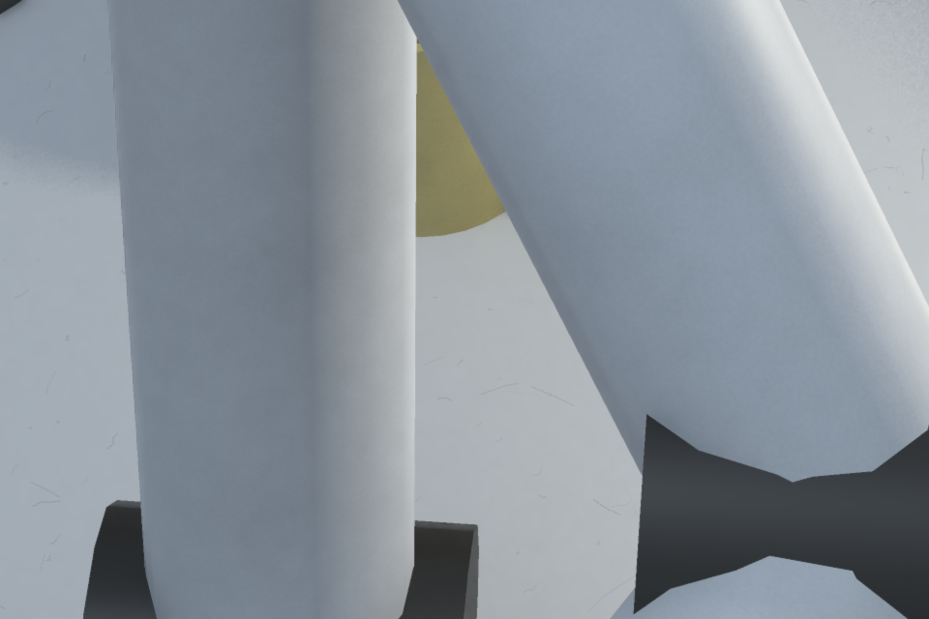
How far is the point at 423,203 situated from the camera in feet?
3.916

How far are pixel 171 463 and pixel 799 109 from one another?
220mm

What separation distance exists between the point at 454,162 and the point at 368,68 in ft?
1.138

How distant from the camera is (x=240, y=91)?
825 mm

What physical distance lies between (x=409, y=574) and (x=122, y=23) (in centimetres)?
19.6

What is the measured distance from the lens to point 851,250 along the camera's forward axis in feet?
2.499

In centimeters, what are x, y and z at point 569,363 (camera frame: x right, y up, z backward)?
(3.1, -1.6, -118.0)

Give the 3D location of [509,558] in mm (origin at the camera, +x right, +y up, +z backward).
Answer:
(13, -72, -1140)

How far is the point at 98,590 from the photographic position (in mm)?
972

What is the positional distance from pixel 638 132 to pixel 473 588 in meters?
0.290

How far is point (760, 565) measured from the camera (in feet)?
2.489

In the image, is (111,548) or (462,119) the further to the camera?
(111,548)

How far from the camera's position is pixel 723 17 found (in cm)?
74.6

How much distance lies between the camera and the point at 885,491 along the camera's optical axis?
76.1cm

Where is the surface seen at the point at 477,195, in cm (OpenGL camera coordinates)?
(0.4, 3.4, -119.7)

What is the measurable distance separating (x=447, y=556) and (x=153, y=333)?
124 mm

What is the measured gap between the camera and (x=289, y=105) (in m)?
0.828

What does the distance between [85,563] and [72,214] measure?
0.415ft

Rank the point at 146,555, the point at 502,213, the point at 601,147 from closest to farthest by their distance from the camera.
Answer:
1. the point at 601,147
2. the point at 146,555
3. the point at 502,213

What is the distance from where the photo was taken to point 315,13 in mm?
813

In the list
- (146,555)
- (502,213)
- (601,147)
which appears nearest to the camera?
(601,147)

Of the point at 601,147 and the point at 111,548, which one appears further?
the point at 111,548
